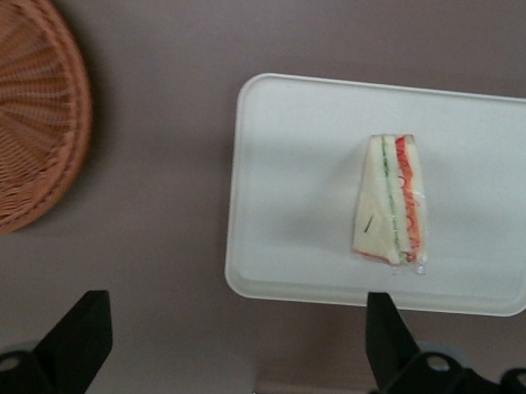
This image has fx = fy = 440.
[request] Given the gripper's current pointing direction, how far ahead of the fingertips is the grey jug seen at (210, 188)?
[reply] grey jug not visible
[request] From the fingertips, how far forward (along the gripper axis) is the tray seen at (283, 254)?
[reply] around 13.4 inches
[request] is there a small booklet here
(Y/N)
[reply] N
